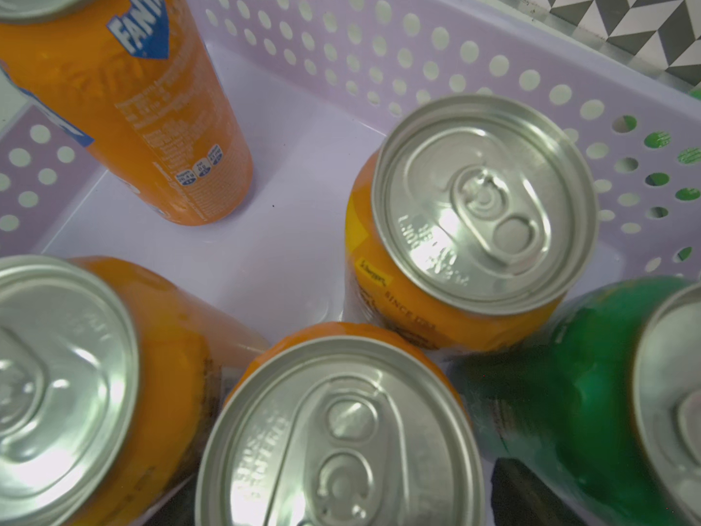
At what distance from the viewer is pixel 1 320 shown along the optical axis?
0.068m

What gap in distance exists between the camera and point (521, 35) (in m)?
0.140

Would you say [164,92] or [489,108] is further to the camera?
[164,92]

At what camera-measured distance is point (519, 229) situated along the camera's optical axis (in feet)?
0.273

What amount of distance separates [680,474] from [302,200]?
18.8 cm

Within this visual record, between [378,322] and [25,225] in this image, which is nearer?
[378,322]

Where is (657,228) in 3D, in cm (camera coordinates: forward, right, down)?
(16.9, 15.3, -1.6)

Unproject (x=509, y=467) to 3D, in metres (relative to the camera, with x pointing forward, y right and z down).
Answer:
(0.086, 0.043, 0.052)

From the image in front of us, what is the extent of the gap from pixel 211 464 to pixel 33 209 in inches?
8.29

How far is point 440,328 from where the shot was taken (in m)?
0.082

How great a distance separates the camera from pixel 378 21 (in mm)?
161

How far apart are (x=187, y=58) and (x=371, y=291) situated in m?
0.108

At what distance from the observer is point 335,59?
0.189m

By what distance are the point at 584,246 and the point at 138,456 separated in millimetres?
113

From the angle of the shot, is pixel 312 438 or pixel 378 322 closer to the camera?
pixel 312 438

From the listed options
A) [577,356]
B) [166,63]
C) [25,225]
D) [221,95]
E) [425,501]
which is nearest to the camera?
[425,501]

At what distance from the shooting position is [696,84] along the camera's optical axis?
24.7 centimetres

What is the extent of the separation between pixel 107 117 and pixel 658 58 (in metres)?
0.343

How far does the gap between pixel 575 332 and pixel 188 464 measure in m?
0.105

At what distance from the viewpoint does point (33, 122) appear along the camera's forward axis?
0.174 metres

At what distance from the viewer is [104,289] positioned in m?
0.070

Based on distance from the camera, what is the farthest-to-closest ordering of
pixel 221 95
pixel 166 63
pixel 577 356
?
pixel 221 95
pixel 166 63
pixel 577 356

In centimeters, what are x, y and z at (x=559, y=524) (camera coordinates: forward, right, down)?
(6.7, 4.4, 5.2)
